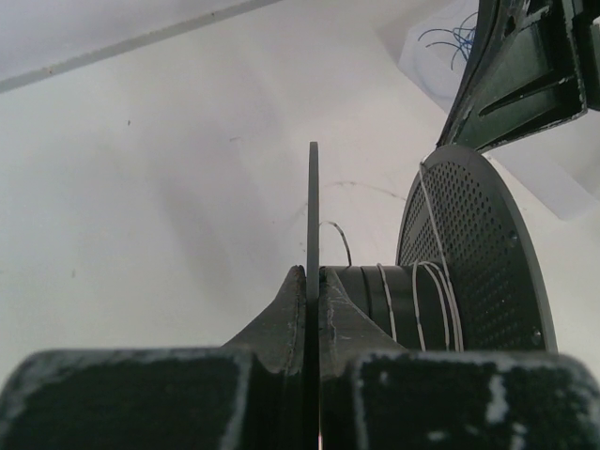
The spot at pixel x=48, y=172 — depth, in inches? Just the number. 18.1
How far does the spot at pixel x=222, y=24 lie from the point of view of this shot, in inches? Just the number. 21.4
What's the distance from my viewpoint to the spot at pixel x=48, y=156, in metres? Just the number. 0.466
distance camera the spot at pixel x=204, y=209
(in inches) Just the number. 17.6
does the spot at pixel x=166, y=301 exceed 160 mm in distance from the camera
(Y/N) Y
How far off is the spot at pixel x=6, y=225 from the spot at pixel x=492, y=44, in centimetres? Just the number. 47.9
